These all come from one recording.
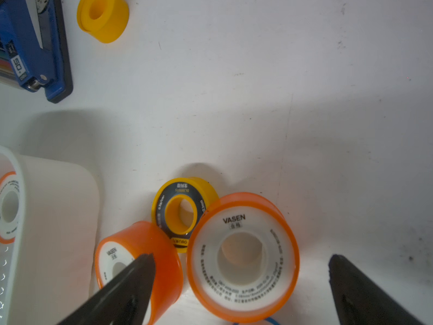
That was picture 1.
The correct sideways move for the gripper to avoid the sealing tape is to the right.
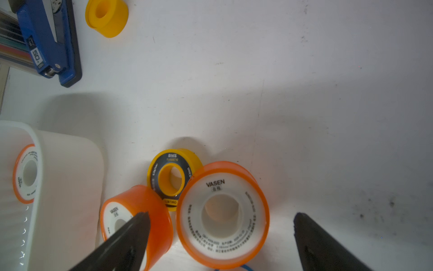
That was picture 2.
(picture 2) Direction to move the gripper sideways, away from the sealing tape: right.
